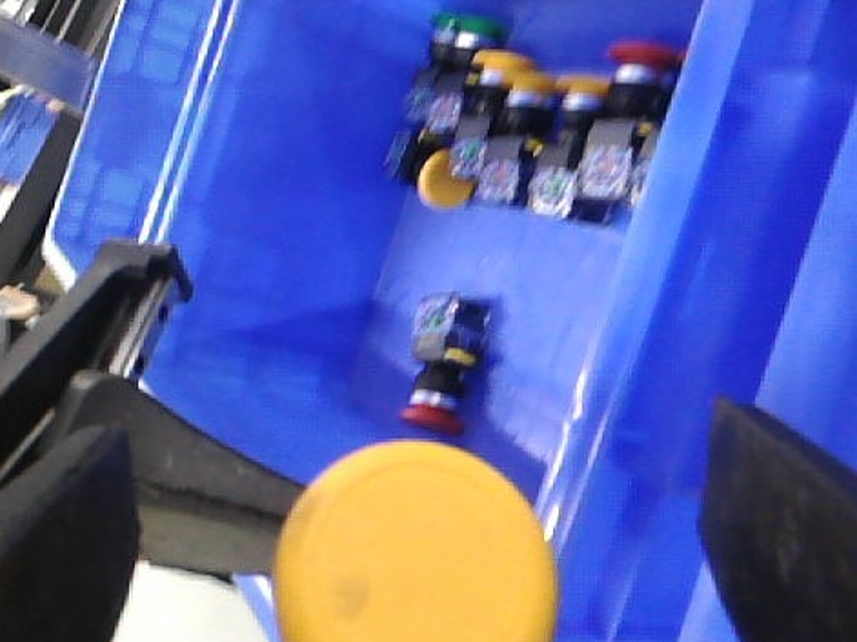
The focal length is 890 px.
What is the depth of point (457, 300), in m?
0.506
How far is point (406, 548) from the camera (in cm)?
10.7
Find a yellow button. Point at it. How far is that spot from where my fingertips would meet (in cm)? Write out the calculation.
Where the fingertips would meet: at (418, 481), depth ≈ 11.7 cm
Yellow button: at (415, 568), depth ≈ 10.6 cm
Ahead = object depth - fingertip depth = 10.6 - 11.7 = -1.1 cm
Right of the fingertips ≈ 0.0 cm
Down from the fingertips ≈ 0.7 cm
Total distance = √(ahead² + right² + down²) = √((-1.1)² + 0.0² + 0.7²) = 1.3 cm
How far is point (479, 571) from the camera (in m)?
0.107
